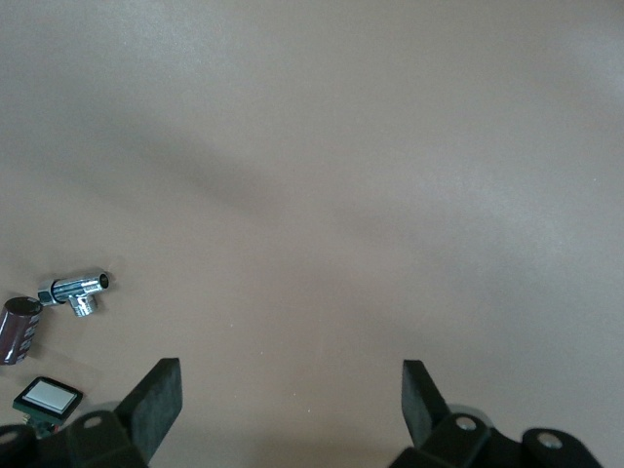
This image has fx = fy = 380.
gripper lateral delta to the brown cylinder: 10.5 inches left
